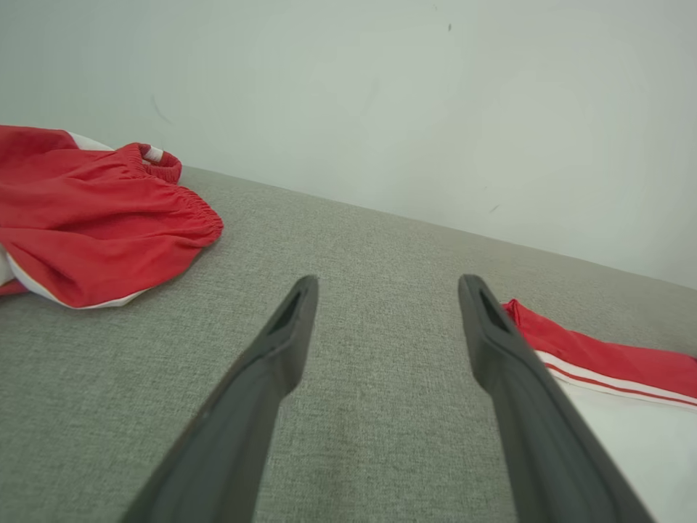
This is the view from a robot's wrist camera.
- Which is the closer of the two, pixel x=549, y=334 or pixel x=186, y=62?
= pixel x=549, y=334
- Which is the closer of the two, pixel x=391, y=308 or pixel x=642, y=165?
= pixel x=391, y=308
- Which is the closer of the two, pixel x=557, y=405 or pixel x=264, y=175?
= pixel x=557, y=405
- How far is pixel x=457, y=384 from where the picture was taken, in mm? Leave out the unit.
= 215
- How far is pixel x=457, y=384 from pixel x=264, y=175, in mm? Leave out the unit.
= 468
- How far from pixel x=391, y=308 is pixel x=549, y=334, in mm? Leave out the unit.
= 120
- What is the Euclidean distance between pixel x=557, y=405 and pixel x=642, y=165, in mm? Leave out the unit.
= 725
